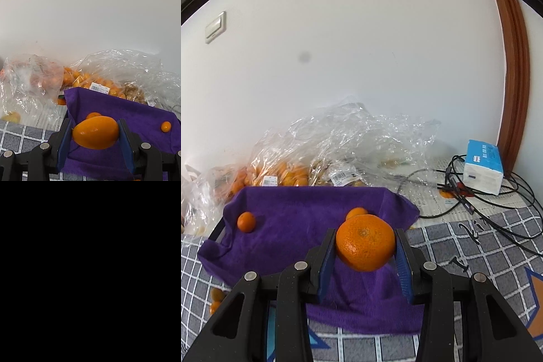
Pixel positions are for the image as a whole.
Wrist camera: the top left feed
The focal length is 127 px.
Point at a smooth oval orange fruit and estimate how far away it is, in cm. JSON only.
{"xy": [96, 135], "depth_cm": 9.7}
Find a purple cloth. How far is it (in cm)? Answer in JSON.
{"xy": [138, 119], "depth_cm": 34.0}
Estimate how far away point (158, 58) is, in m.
0.430
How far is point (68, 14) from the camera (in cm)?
34.6
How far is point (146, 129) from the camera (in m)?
0.314
